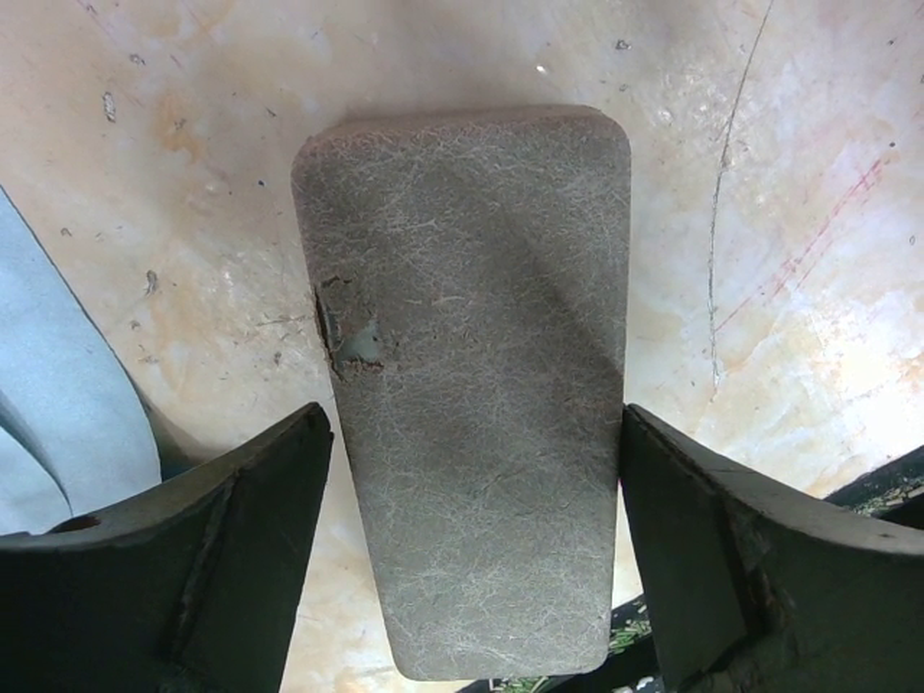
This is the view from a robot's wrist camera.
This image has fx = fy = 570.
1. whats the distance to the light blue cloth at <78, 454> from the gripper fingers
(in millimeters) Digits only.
120
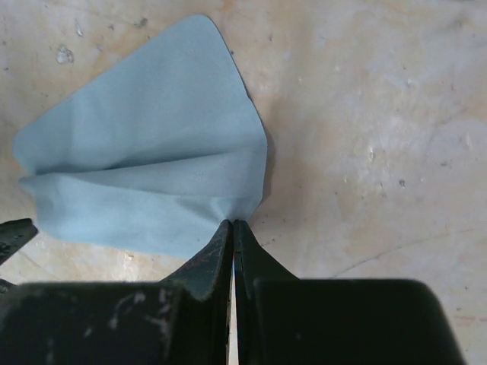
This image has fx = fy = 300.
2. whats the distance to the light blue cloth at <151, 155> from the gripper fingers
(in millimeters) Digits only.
54
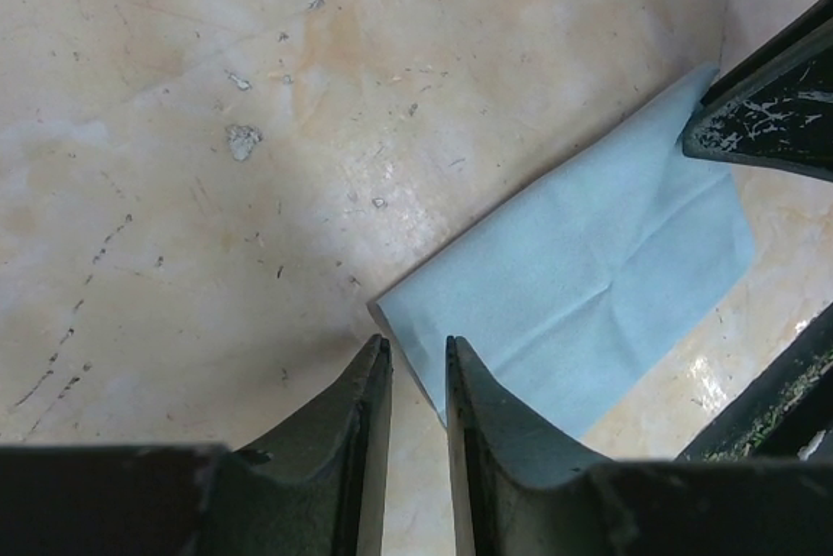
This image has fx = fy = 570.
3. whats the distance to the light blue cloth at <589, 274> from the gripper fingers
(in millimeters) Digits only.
65
